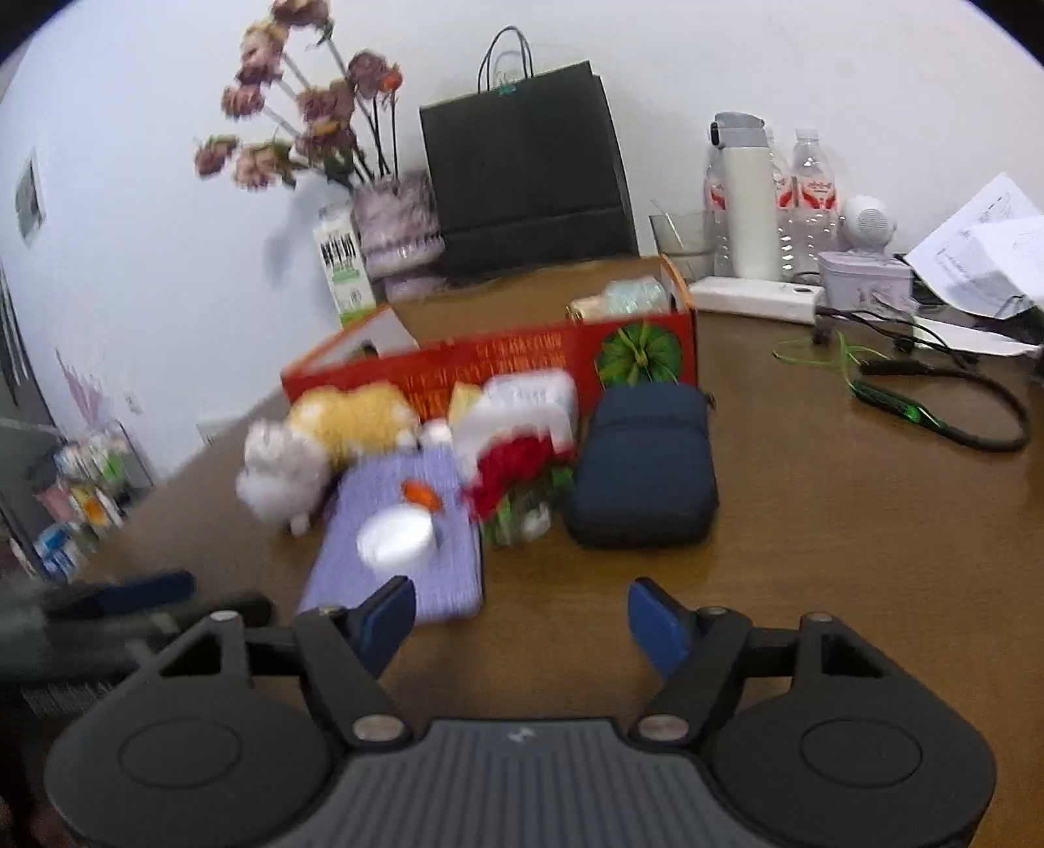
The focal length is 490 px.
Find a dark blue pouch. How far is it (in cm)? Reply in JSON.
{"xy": [643, 464], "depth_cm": 22.8}
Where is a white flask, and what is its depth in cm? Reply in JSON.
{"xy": [744, 196], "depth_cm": 44.9}
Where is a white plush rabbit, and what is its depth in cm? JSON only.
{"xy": [281, 473], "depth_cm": 27.8}
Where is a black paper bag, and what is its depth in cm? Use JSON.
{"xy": [529, 170], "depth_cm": 53.6}
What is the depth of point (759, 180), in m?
0.43
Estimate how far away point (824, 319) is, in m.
0.42
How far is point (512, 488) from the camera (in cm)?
22.4
